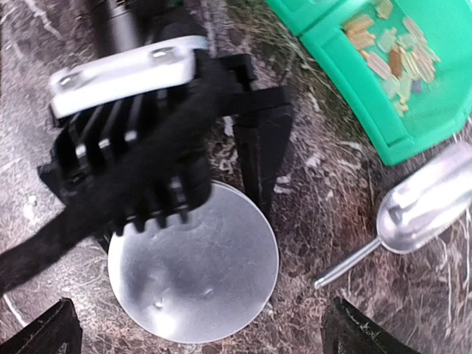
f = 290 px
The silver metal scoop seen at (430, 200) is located 0.211 meters from the end effector's fingertips.
